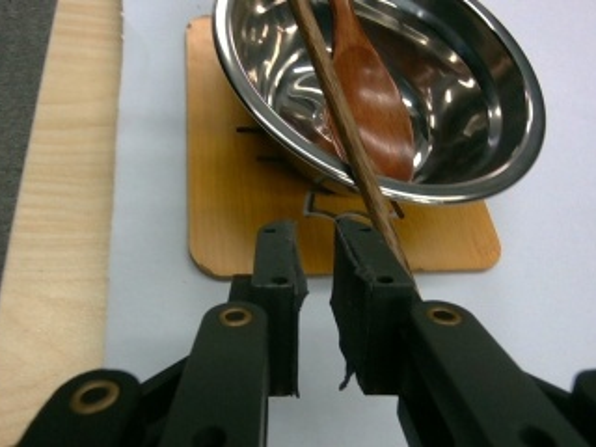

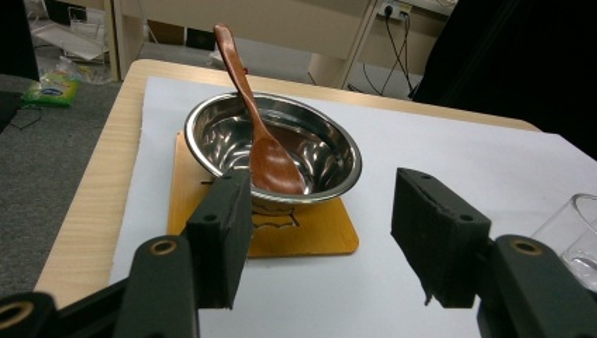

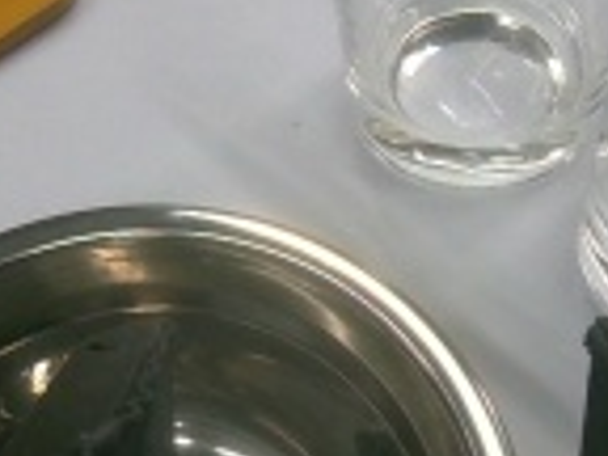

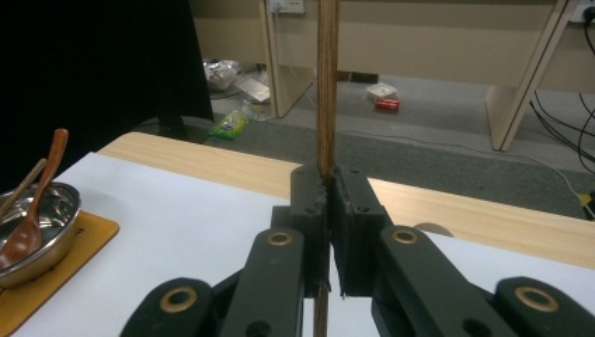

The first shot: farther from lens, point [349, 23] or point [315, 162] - point [349, 23]
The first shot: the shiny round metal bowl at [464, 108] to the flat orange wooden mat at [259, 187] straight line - 10.2 centimeters
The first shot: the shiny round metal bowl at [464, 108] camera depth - 18.9 centimeters
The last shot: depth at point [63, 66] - 104.4 centimeters
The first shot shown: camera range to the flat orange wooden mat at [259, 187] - 17.0 centimeters
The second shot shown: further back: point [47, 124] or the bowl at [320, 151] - point [47, 124]
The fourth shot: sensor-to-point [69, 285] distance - 30.8 centimeters
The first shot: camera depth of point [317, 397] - 14.2 centimeters
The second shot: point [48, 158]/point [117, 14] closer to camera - point [48, 158]
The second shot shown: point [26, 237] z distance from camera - 81.9 centimeters
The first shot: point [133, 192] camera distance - 15.8 centimeters
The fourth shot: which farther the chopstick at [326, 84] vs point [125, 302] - point [125, 302]
